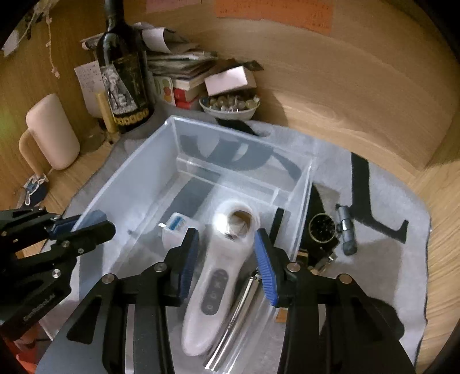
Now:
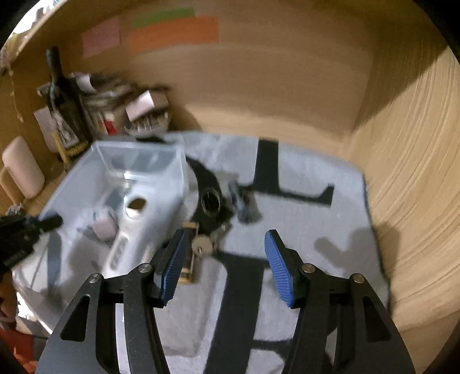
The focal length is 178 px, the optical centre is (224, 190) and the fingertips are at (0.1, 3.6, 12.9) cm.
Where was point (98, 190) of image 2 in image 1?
[163, 178]
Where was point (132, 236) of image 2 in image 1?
[233, 268]
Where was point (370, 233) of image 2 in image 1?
[425, 273]
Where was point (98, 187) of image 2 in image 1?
[164, 175]
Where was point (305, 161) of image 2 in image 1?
[391, 190]
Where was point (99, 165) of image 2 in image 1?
[169, 145]
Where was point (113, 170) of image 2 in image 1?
[184, 155]
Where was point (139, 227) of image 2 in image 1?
[243, 254]
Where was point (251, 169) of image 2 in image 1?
[348, 189]
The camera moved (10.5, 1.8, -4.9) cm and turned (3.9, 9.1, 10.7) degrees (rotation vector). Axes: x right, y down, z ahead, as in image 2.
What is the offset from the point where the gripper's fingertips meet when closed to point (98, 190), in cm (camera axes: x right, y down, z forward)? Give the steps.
In image 1: (163, 178)
Lens distortion: too large to triangulate
Depth by eye ≈ 25.0 cm
Right of the camera ≈ -21.7 cm
Down from the camera ≈ -0.2 cm
Offset = (right, down, depth) − fingertips = (-21.7, -0.2, 25.0) − (0.1, 3.6, 12.9) = (-21.8, -3.8, 12.1) cm
Would closing now pinch that exact spot? no
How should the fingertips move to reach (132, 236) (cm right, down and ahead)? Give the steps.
In image 1: (233, 268)
Lens distortion: too large to triangulate
Depth by eye ≈ 18.3 cm
Right of the camera ≈ -10.8 cm
Down from the camera ≈ 5.3 cm
Offset = (right, down, depth) − fingertips = (-10.8, 5.3, 18.3) − (0.1, 3.6, 12.9) = (-10.9, 1.7, 5.4) cm
Would closing now pinch that exact spot? no
